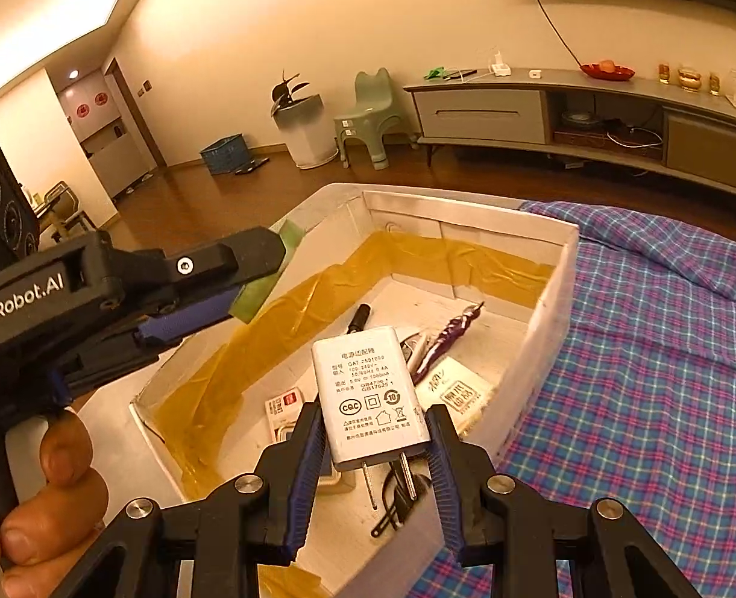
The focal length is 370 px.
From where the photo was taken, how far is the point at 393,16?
59.98 inches

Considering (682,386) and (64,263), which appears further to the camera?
(682,386)

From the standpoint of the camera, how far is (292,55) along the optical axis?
2.066 m

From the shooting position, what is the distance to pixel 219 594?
0.043 m

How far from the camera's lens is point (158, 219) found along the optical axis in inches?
110.64

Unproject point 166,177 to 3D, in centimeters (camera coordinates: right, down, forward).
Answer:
(-264.8, -162.4, 419.1)

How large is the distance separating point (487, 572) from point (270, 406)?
9.40 inches

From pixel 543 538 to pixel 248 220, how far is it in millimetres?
2158

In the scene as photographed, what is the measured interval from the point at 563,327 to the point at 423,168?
5.596 ft

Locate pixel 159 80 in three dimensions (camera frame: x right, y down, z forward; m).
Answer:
(-2.331, -2.481, 3.154)

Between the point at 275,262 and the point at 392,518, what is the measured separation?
0.671 ft

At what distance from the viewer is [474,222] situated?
303 mm

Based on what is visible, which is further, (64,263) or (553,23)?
(553,23)

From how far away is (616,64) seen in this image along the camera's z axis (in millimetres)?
1070

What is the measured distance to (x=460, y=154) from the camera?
1.840 m

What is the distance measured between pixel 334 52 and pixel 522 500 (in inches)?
94.47

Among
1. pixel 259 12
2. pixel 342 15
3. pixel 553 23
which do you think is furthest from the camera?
pixel 259 12

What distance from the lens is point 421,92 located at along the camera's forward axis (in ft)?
4.829

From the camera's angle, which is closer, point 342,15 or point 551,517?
point 551,517

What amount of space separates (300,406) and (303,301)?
0.324 feet

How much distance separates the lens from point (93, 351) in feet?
0.448

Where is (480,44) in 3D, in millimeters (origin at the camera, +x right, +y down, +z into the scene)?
(520, -1213, 1398)

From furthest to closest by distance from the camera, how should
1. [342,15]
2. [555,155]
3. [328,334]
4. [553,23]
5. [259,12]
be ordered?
[259,12], [342,15], [555,155], [553,23], [328,334]
